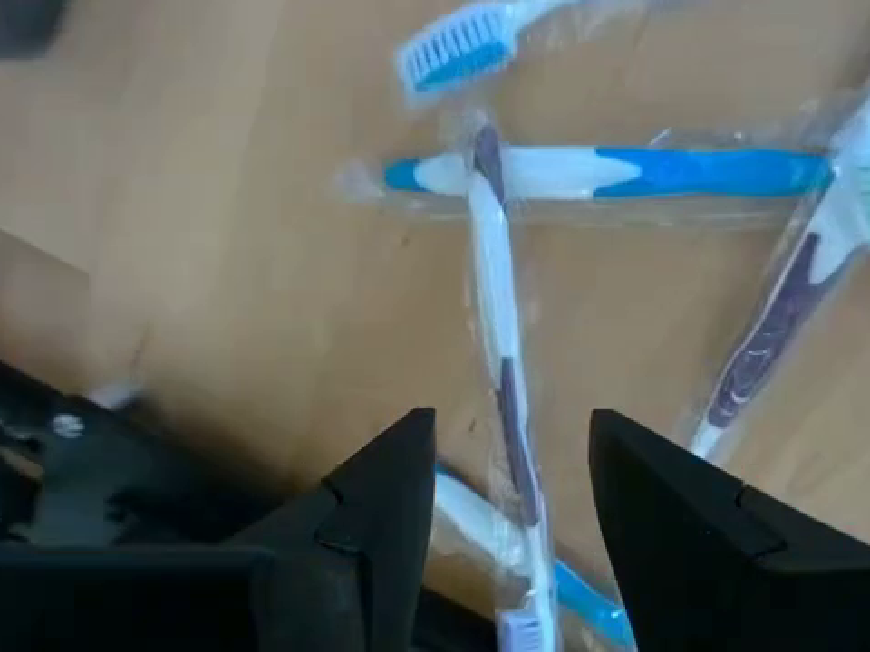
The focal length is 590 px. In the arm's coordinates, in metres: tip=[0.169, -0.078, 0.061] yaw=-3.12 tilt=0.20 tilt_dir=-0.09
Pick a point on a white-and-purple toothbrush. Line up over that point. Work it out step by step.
White-and-purple toothbrush: pixel (495, 363)
Going straight down, the gripper lands at: (539, 318)
Gap right in the picture ≈ -0.011 m
Gap up in the picture ≈ -0.010 m
Picture right, in the arm's axes = (cos(yaw), sin(yaw)) = (cos(-3.12), sin(-3.12)) = (-1.000, -0.022)
Picture up, in the arm's axes = (-sin(yaw), cos(yaw)) = (0.022, -1.000)
Move = gap right × picture right + gap up × picture up = -0.011 × (-1.000, -0.022) + (-0.010) × (0.022, -1.000) = (0.011, 0.010) m
New position = tip + move = (0.169, -0.078) + (0.011, 0.010) = (0.180, -0.068) m
Distance to move = √(0.011² + 0.010²) = 0.015 m
Lined up to begin with (within 0.02 m)? 0.015 < 0.02, so yes
